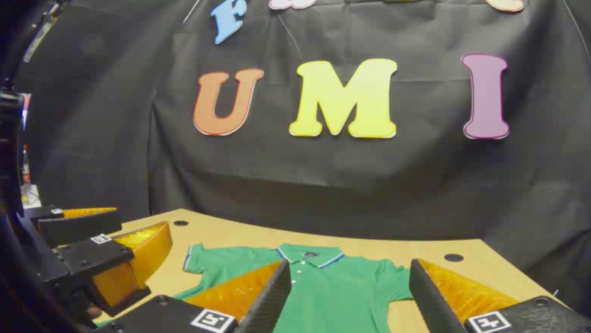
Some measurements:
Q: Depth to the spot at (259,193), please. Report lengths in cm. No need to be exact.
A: 85 centimetres.
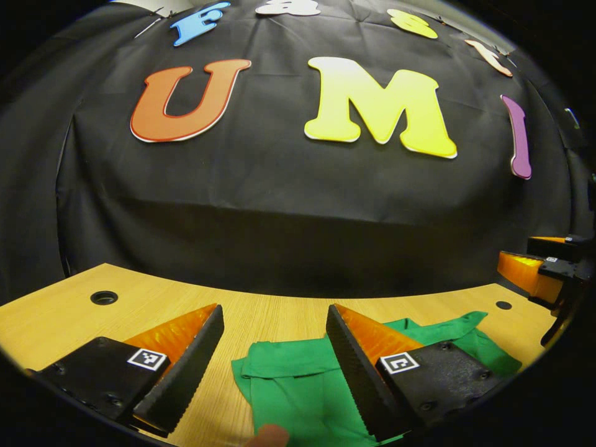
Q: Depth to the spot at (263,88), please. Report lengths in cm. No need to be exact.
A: 31 centimetres.
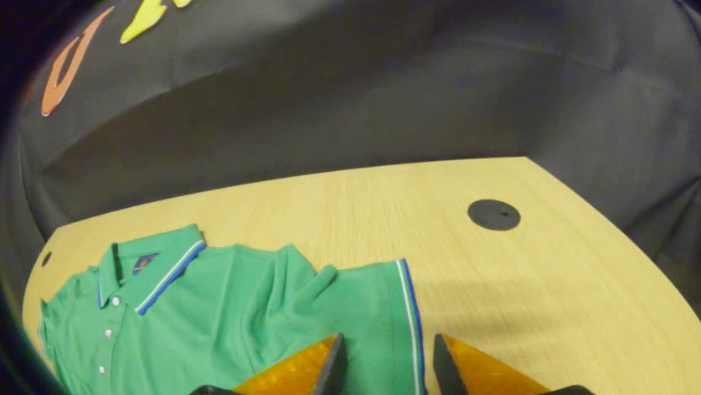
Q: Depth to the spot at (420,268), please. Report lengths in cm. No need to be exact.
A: 20 centimetres.
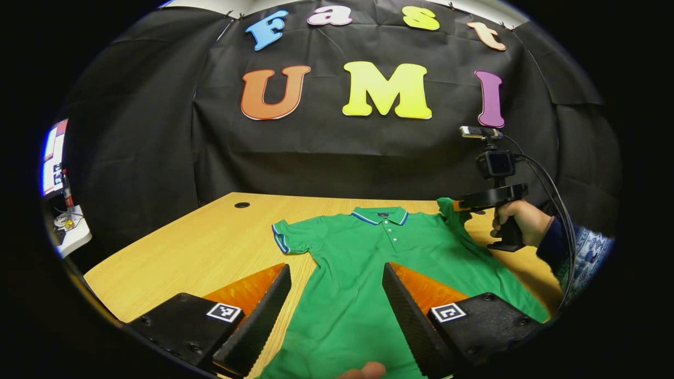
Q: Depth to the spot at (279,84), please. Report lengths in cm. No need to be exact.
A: 55 centimetres.
